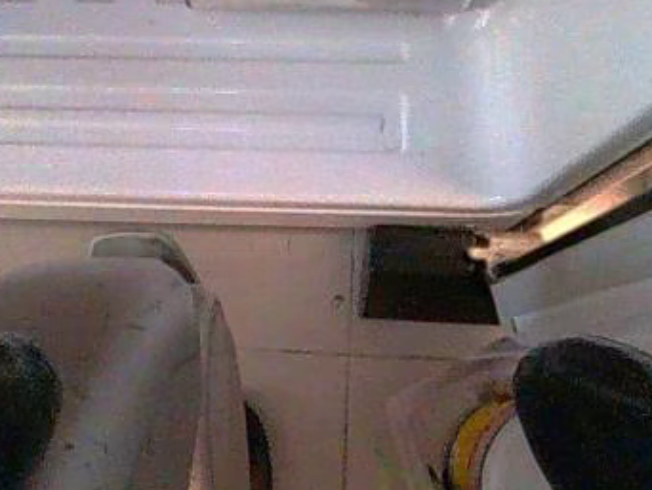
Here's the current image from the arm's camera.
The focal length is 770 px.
Tell me the distance from the viewpoint to the spot at (447, 182).

It's roughly 0.461 meters from the lens.

Depth reading at the spot at (538, 384)?

I'd estimate 0.103 meters.

Can you tell me whether the spot at (410, 483) or the spot at (351, 149) is closer to the camera?

That would be the spot at (351, 149).

Tell me the distance from the viewpoint to the spot at (490, 157).

The spot at (490, 157) sits about 0.450 meters away.

